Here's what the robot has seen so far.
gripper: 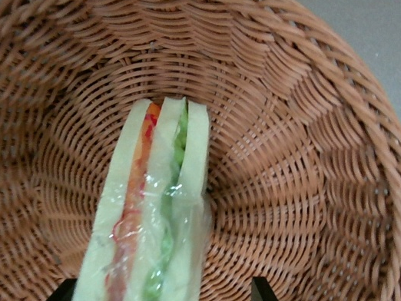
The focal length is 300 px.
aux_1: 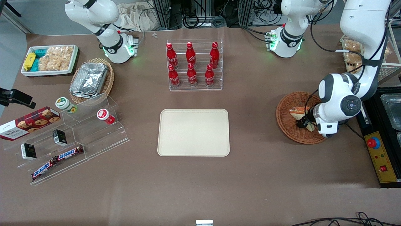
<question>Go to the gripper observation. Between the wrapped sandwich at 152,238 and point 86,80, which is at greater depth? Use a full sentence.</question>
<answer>Between the wrapped sandwich at 152,238 and point 86,80, the one lying at greater depth is point 86,80.</answer>
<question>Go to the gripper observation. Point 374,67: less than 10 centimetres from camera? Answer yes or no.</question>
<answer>no</answer>
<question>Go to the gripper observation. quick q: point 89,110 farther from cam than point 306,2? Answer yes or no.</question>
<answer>yes</answer>
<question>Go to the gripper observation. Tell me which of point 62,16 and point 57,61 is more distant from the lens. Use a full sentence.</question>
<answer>Of the pair point 62,16 and point 57,61, the one farther out is point 57,61.</answer>
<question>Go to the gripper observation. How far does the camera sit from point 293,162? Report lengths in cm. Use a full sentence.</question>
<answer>Point 293,162 is at a depth of 18.3 centimetres.</answer>
